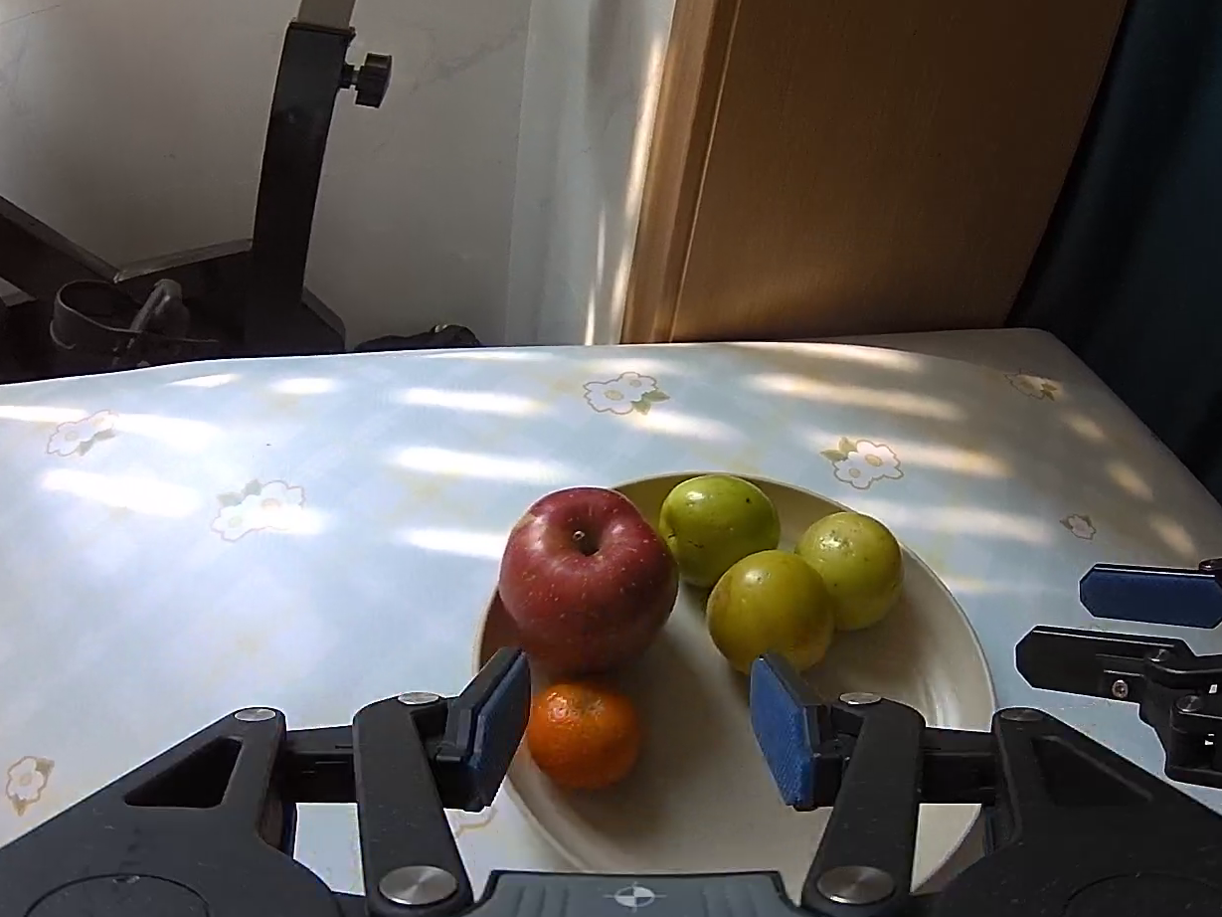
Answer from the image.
> A person faces the camera. To push the orange at 581,735 toward the yellow-green fruit at 769,600, which way should they slide it, their left or right?
left
> If you crop this photo from the top edge downward, is the orange at 581,735 the last of the two to be cut away, compared with the smaller round green fruit at 719,519?
yes
> If a tool sweeps the orange at 581,735 rightward in the camera image, does the orange at 581,735 get closer to the yellow-green fruit at 769,600?
yes
